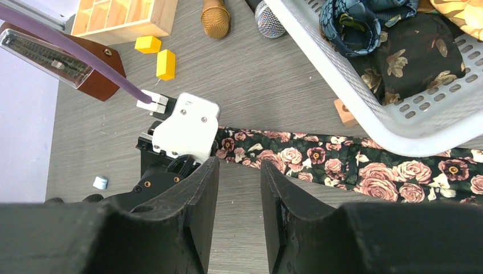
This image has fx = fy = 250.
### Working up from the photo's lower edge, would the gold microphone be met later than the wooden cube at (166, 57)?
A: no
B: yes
B: yes

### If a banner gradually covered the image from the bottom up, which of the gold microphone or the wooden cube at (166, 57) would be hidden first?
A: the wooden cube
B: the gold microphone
A: the wooden cube

